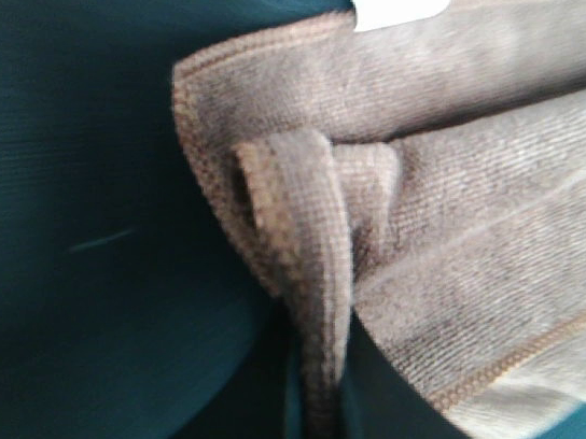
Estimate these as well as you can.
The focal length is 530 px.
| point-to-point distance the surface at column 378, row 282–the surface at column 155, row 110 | 73 mm. |
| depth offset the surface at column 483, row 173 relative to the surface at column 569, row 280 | -24 mm. |
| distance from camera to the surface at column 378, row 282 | 144 mm. |
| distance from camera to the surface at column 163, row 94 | 129 mm. |
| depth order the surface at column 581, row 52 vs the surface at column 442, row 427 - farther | The surface at column 581, row 52. |
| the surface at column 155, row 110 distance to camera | 129 mm. |
